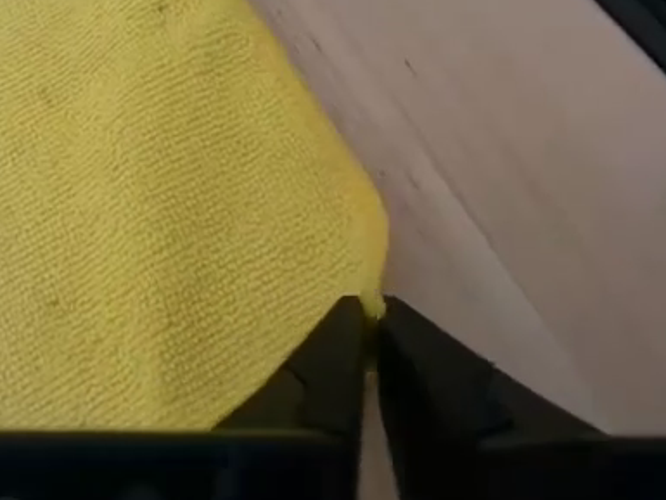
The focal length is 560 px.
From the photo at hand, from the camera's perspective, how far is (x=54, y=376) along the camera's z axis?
12.2 cm

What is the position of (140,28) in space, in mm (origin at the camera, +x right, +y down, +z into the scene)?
(-52, -60, 148)

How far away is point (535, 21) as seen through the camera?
0.467 ft

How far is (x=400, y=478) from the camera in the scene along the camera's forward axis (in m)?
0.09

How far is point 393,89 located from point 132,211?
0.07 metres

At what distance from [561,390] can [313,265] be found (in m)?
0.06

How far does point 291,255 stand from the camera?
0.12 metres

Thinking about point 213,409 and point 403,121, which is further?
point 403,121

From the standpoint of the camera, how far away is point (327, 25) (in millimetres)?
147

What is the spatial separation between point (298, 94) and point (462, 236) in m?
0.05

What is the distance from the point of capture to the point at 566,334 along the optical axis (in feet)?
0.40

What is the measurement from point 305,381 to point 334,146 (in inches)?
2.93

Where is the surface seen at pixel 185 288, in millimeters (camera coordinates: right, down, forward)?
(-33, 8, 125)

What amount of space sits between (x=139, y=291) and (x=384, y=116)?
0.07 m

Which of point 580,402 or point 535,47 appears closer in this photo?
point 580,402

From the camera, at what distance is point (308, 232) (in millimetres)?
126

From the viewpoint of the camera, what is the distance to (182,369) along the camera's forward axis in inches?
4.71

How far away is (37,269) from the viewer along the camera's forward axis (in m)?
0.13

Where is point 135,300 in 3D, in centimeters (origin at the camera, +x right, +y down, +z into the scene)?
(-4.4, 1.1, 12.5)
